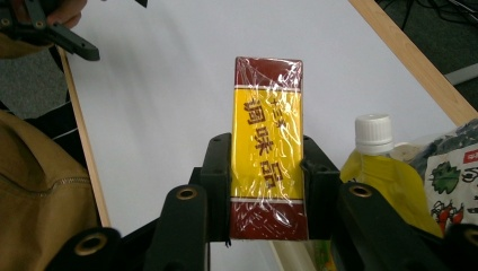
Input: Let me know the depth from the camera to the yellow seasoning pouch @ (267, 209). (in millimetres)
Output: Somewhere near 84 mm.
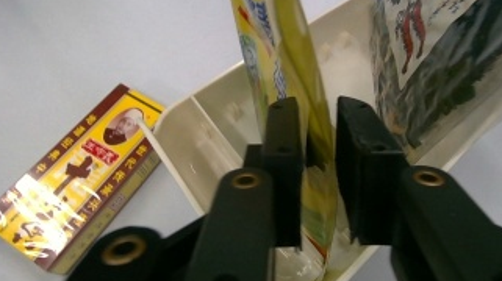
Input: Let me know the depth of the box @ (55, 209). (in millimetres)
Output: Somewhere near 210 mm.
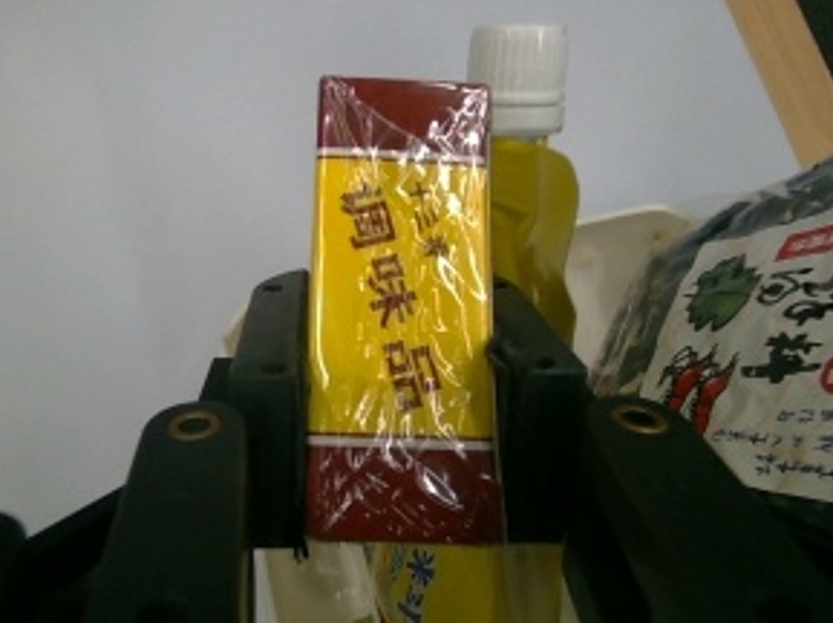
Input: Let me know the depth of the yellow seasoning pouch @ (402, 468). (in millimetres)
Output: Somewhere near 81 mm.
